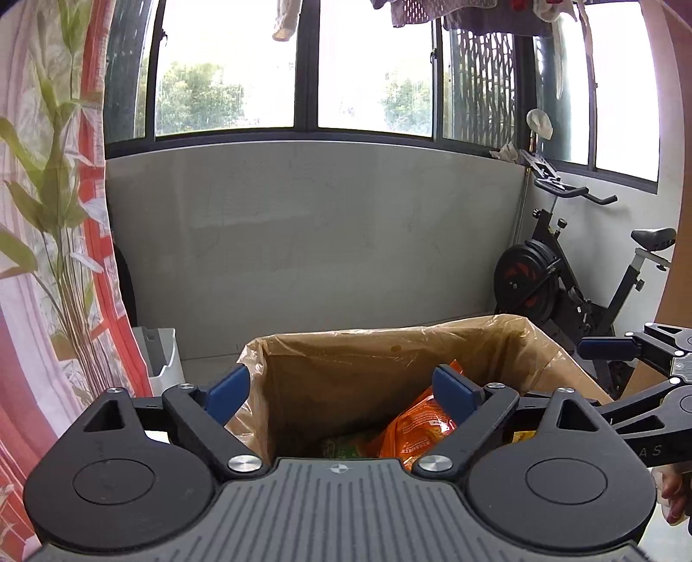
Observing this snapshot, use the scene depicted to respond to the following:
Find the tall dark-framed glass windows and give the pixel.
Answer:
[372,64]

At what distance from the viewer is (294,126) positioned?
1.35 meters

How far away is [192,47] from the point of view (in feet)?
3.38

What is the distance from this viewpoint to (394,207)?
4.960 ft

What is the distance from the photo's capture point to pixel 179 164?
1.13 meters

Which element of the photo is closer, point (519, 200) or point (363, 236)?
point (363, 236)

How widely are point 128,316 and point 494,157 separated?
2.05 metres

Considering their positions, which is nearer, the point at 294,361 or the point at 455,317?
the point at 294,361

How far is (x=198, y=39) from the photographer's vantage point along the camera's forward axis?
1022 millimetres

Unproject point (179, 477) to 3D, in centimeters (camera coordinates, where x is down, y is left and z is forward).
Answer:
(3.7, 3.2, 5.2)

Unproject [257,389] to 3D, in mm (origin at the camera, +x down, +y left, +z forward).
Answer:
(81, 69, 258)

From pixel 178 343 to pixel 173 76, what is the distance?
1255 mm

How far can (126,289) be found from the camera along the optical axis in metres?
1.08

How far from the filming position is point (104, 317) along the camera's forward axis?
1.779ft

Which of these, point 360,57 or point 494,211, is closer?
point 360,57

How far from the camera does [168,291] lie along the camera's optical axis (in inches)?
51.09

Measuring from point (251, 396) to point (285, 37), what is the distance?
49.71 inches

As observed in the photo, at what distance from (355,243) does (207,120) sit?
90.6cm
